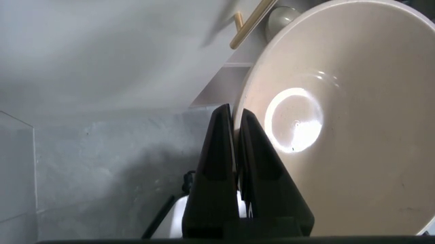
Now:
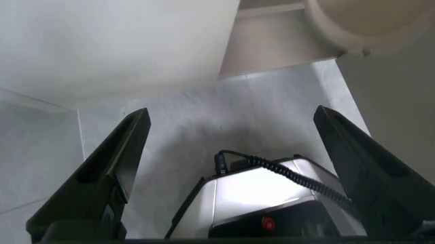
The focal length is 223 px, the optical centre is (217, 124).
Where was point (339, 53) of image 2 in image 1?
hidden
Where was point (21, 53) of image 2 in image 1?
[38, 75]
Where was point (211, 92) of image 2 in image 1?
[175, 119]
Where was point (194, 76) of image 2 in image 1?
[169, 105]
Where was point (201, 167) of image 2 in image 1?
[162, 188]
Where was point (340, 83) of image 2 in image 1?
hidden
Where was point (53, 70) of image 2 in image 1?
[52, 90]
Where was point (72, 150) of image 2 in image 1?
[25, 171]
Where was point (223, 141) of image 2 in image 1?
[184, 164]
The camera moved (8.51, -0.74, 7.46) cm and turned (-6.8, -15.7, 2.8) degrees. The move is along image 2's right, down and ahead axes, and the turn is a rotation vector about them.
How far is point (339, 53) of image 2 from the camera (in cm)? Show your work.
In image 1: hidden, so can't triangulate
Depth ≈ 65.4 cm
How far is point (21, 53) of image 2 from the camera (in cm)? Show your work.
In image 1: (38, 75)
Lens distortion: small
Corrected for the turn = (38, 75) rotated by (6.8, 15.7, -2.8) degrees = (116, 63)
Shift in x = 116 − 21 = 95 px
Pixels from centre = 116 − 217 = -101 px
Depth = (focal length × move right − pixels from centre × move ahead) ÷ shift = (223 × 8.51 − (-101) × 7.46) ÷ 95 = (1897.73 − (-753.46)) ÷ 95 = 2651.19 ÷ 95 = 27.9 cm
